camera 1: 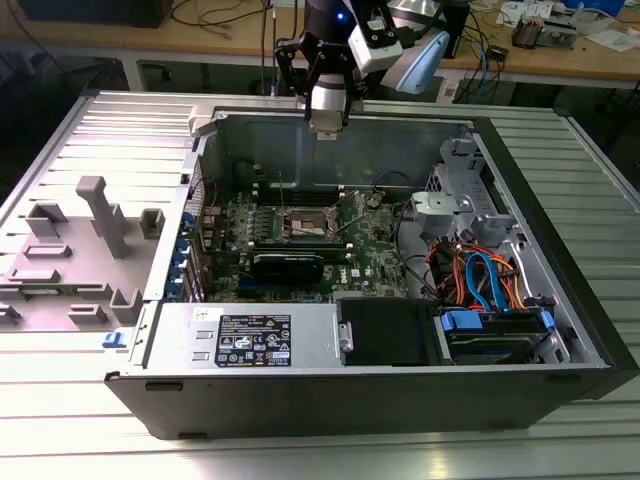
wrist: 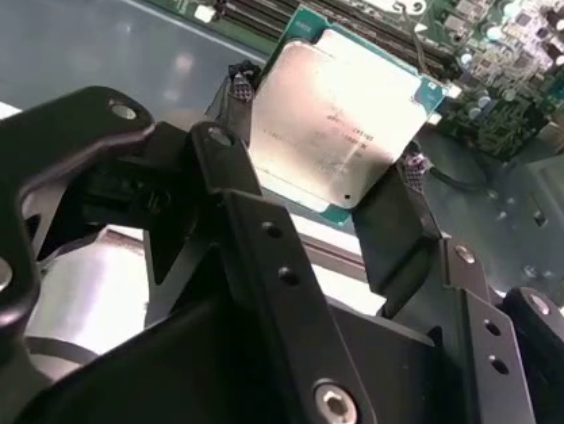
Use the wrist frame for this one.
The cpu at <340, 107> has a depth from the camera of 0.14 metres.
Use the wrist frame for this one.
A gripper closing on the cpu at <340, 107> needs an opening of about 0.04 metres.
